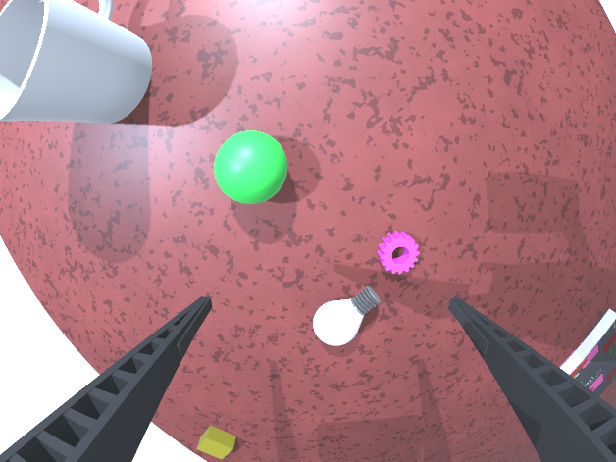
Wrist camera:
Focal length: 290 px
Compared to the spot at pixel (518, 250), how much farther from the lens is the block near (216, 442)? Reply in plain English.
Answer:
Along the optical axis, the block near (216, 442) is offset behind the spot at pixel (518, 250) by 0.038 meters.
Depth-wise, which is further back, the spot at pixel (23, 154) or the ball near (250, 167)? Reply in plain English.
Answer:
Of the two, the spot at pixel (23, 154) and the ball near (250, 167), the farther is the spot at pixel (23, 154).
Determine whether the book near (598, 354) is positioned farther from the camera than the mug near (66, 62). (Y/N)
Answer:
Y
